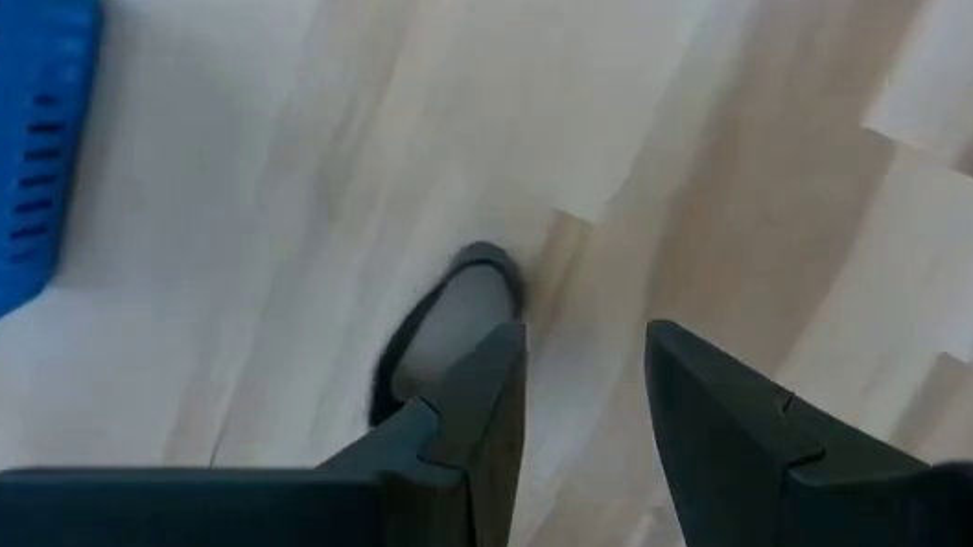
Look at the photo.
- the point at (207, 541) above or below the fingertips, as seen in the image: Below
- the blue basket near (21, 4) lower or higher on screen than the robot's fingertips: Higher
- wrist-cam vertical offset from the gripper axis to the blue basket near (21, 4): Up by 6.1 cm
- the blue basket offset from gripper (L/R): Left by 13.0 cm
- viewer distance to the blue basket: 13.6 cm
